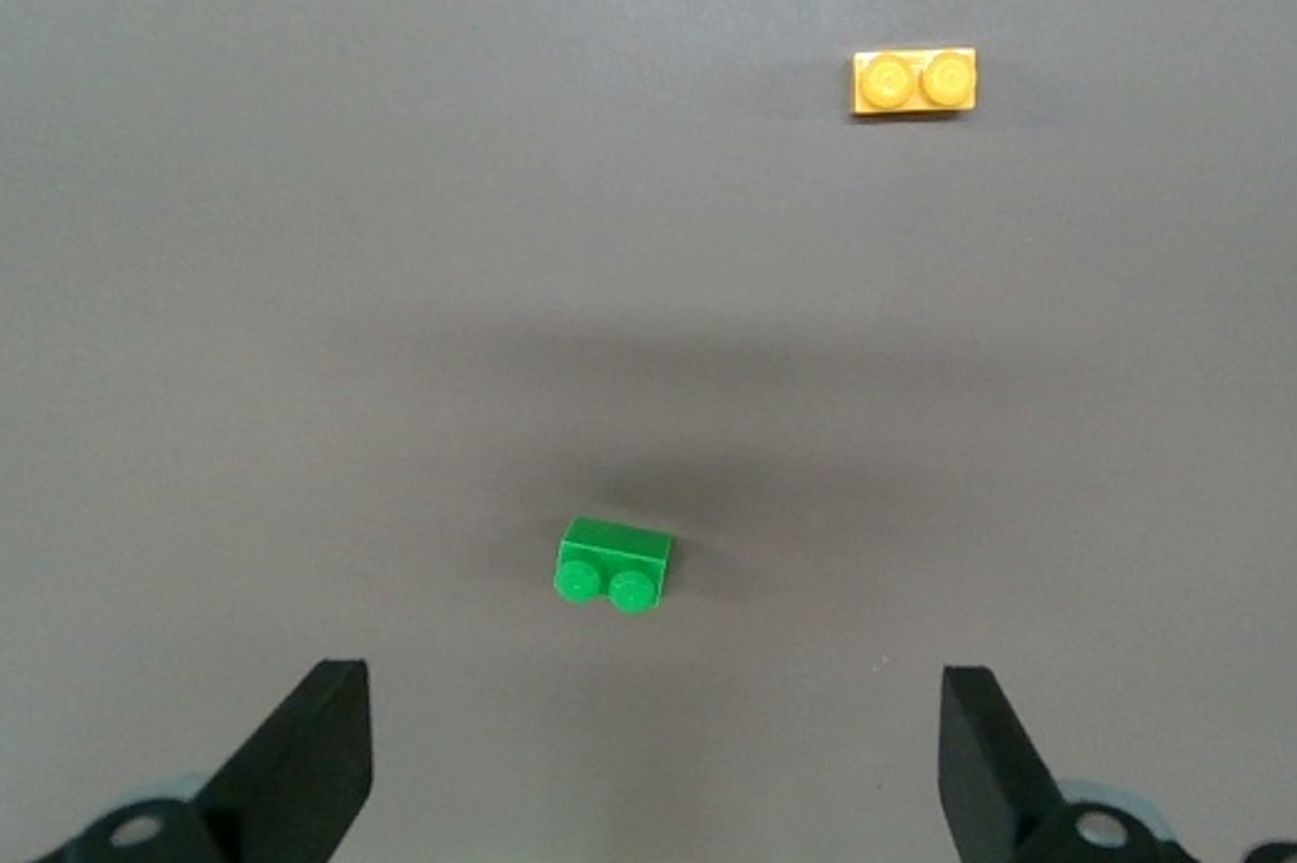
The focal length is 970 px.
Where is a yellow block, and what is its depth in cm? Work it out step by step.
Position in the image: (909, 78)
Edge pixels: (854, 81), (978, 81)
Span in the image = 978 - 854 = 124 px
Actual span ≈ 6.3 cm
Depth = focal length * actual span / span in the image = 970 * 6.3 / 124 = 49.3 cm
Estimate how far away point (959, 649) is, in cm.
60.3
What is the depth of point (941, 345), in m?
0.56
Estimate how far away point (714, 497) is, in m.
0.59
